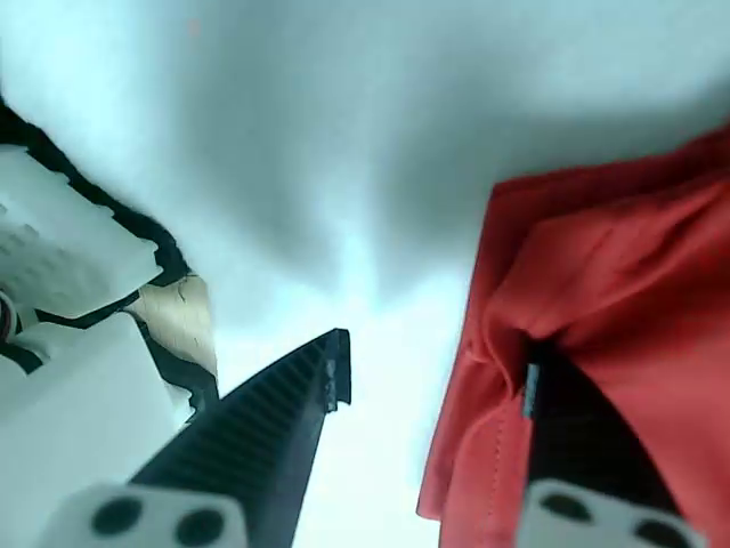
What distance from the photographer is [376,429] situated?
14.4 cm

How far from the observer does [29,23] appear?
120 mm

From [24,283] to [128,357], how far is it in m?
0.035

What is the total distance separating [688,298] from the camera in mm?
97

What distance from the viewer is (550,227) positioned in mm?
100

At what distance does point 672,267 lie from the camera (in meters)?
0.096

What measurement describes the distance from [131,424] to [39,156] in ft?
0.247

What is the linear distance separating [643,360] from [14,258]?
0.155 m

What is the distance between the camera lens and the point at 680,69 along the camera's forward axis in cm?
8.0

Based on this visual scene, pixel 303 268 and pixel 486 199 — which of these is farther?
pixel 303 268

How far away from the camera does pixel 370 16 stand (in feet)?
0.306

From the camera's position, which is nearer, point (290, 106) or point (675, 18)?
point (675, 18)

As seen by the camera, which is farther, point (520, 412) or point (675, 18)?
point (520, 412)

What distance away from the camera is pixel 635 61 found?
0.082 m

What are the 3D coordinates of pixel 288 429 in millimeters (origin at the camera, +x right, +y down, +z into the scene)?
(-17, 29, 97)

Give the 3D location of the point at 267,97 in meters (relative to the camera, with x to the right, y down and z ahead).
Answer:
(-0.023, -0.037, 0.108)

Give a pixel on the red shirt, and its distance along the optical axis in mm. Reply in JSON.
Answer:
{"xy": [616, 287], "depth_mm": 102}

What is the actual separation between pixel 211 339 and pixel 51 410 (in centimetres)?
4.5
